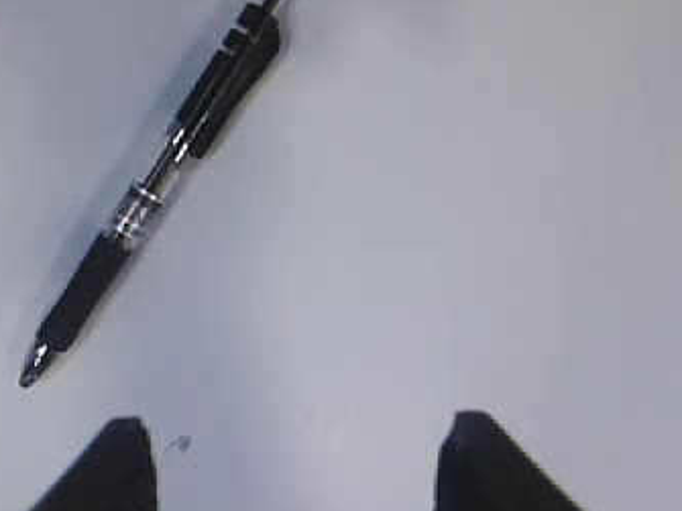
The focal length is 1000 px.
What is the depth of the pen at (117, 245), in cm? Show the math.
Physical size ≈ 14.1 cm
Edge pixels: (24, 385), (276, 7)
Apparent size = sqrt((276 - 24)^2 + (385 - 7)^2) = 454 px
Distance = focal length * physical size / apparent size = 1000 * 14.1 / 454 = 31.1 cm
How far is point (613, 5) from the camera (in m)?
0.312
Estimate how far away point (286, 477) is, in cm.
32.5
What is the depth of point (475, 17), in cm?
31.2
